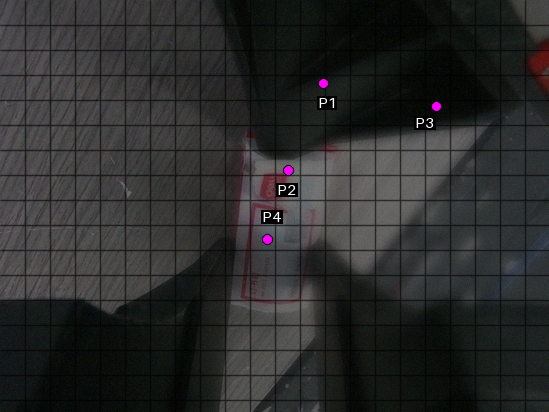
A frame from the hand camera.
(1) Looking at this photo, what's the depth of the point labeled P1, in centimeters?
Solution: 8.3 cm.
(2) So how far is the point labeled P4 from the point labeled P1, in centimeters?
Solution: 6.7 cm.
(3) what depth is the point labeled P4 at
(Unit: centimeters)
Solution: 13.2 cm.
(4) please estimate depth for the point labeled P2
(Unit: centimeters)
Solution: 12.2 cm.
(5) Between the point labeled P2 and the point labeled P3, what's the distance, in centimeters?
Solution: 5.6 cm.
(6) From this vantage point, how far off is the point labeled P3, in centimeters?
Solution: 7.8 cm.
